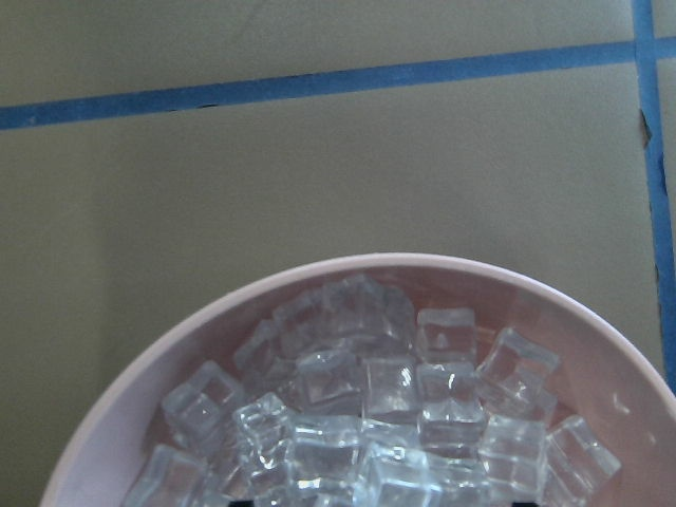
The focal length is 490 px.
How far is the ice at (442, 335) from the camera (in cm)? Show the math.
Actual size ≈ 2.3 cm
Edges: (415, 335), (475, 335)
Size in pixels = 475 - 415 = 60 px
Depth = focal length × actual size / size in pixels = 490 × 2.3 / 60 = 18.8 cm
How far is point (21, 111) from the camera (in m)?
0.22
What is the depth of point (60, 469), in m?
0.13
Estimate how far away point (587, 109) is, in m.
0.24
